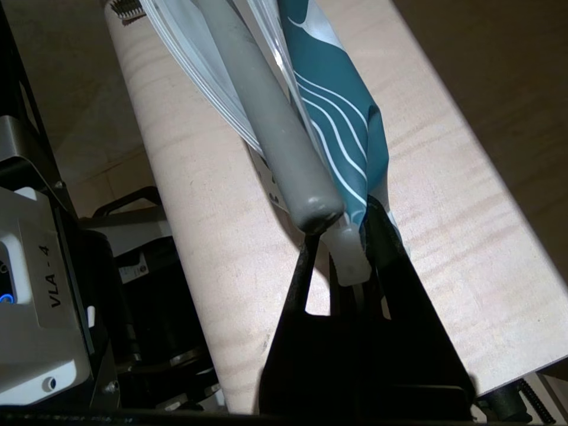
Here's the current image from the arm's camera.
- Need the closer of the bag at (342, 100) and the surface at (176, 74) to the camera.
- Pretty sure it's the bag at (342, 100).
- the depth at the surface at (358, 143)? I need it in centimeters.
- About 9.7 centimeters.
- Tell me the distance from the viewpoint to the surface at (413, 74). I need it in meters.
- It's 0.250 meters away.
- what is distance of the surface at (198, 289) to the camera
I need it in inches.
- It's 9.4 inches away.
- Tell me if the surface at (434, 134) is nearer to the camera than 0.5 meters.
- yes
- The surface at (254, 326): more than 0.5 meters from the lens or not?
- no
